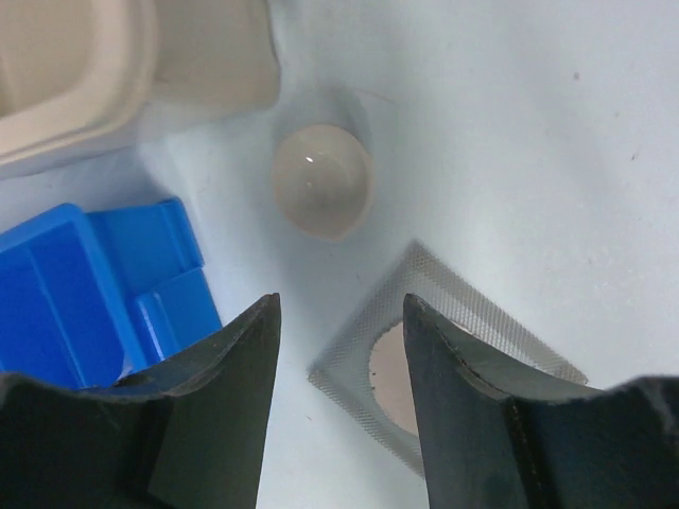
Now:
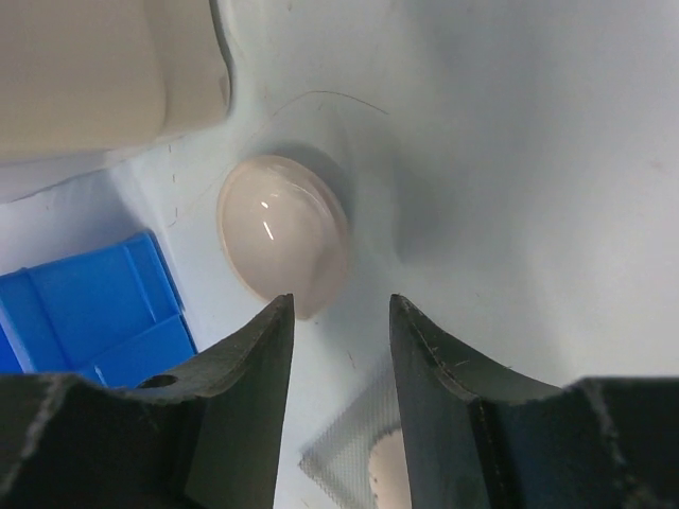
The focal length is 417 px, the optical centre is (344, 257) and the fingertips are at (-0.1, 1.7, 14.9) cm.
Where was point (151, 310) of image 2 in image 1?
[181, 259]
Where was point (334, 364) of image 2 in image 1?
[345, 285]
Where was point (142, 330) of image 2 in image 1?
[176, 275]
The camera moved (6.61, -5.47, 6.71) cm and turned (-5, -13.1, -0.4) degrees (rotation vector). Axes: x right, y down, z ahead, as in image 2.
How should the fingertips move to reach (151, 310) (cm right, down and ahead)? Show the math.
In image 1: (181, 259)
Lens distortion: small
Without the rotation = (181, 259) rotated by (5, 13.1, 0.4) degrees = (283, 223)
Shift in x = 283 - 151 = 132 px
Pixels from centre = 283 - 344 = -61 px
Depth = (focal length · move right - pixels from centre · move ahead) / shift = (417 · 6.61 - (-61) · 6.71) / 132 = (2756.37 - (-409.31)) / 132 = 3165.68 / 132 = 24.0 cm
Right of the camera = (x - centre x) · depth / focal length = (151 - 344) · 24.0 / 417 = -11.1 cm
Down from the camera = (y - centre y) · depth / focal length = (310 - 257) · 24.0 / 417 = 3.1 cm
From the fingertips = (right, down, depth) - fingertips = (-11.1, 3.1, 24.0) - (-0.1, 1.7, 14.9) = (-11.0, 1.4, 9.1) cm
Between the fingers? no
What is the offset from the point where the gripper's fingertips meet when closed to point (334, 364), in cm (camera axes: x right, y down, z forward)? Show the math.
In image 1: (345, 285)
Lens distortion: small
Without the rotation = (345, 285) rotated by (5, 13.1, 0.4) degrees = (442, 249)
Shift in y = 249 - 364 = -115 px
Pixels from centre = 249 - 257 = -8 px
Depth = (focal length · move down - pixels from centre · move ahead) / shift = (417 · (-5.47) - (-8) · 6.71) / (-115) = (-2280.99 - (-53.68)) / (-115) = -2227.31 / (-115) = 19.4 cm
Right of the camera = (x - centre x) · depth / focal length = (334 - 344) · 19.4 / 417 = -0.5 cm
Down from the camera = (y - centre y) · depth / focal length = (364 - 257) · 19.4 / 417 = 5.0 cm
From the fingertips = (right, down, depth) - fingertips = (-0.5, 5.0, 19.4) - (-0.1, 1.7, 14.9) = (-0.4, 3.3, 4.5) cm
Between the fingers? no
